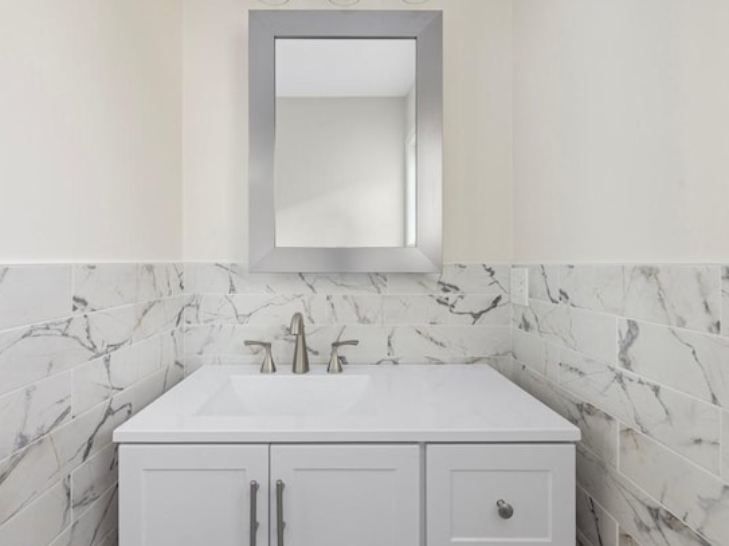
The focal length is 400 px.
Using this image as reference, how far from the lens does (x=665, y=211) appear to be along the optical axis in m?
0.72

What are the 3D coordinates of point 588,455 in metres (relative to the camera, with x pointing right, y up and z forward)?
(0.50, -0.41, 0.93)

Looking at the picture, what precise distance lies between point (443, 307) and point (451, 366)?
0.61ft

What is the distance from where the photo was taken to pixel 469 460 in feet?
2.57

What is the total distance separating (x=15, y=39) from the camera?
66cm

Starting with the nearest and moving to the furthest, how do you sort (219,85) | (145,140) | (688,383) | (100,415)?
(688,383) < (100,415) < (145,140) < (219,85)

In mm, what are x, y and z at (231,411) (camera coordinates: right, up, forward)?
(-345, -357, 1032)

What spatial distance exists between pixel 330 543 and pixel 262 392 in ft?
1.60

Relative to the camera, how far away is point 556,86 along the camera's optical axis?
106 centimetres

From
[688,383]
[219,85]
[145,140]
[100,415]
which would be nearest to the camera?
[688,383]

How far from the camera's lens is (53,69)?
0.74 meters

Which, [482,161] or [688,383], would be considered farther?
[482,161]

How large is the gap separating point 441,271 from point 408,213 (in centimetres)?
20

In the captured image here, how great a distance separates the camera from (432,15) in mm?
1231

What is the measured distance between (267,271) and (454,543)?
83 centimetres

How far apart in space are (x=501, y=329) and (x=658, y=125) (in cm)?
74

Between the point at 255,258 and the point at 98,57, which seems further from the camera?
the point at 255,258

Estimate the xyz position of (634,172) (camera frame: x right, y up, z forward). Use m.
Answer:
(0.51, 0.19, 0.79)

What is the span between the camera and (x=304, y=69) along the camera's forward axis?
4.00ft

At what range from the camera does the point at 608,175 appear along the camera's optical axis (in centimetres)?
86

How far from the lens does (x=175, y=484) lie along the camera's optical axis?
75 centimetres

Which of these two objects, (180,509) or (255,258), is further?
(255,258)

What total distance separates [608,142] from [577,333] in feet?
1.40
